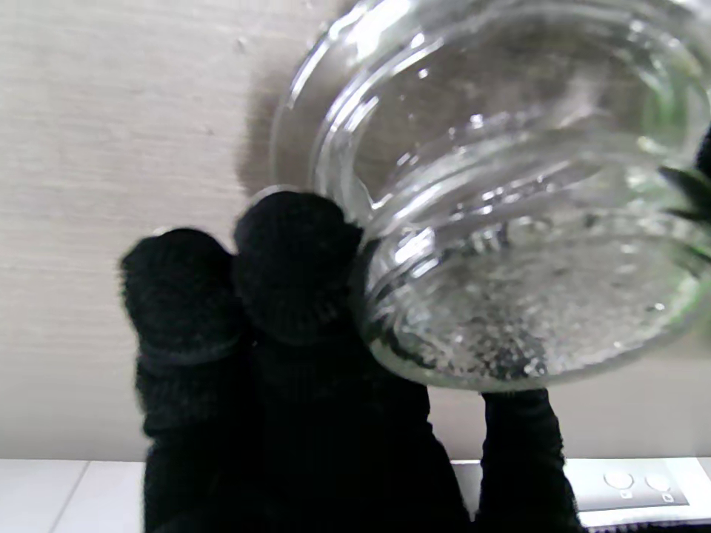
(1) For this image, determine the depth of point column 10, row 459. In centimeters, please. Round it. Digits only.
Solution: 36
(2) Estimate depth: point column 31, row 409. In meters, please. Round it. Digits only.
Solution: 0.26
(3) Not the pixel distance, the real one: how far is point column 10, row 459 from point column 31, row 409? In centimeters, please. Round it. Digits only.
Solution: 16
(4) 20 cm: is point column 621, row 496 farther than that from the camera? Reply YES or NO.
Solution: YES
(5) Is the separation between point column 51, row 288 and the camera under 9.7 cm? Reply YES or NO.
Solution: NO
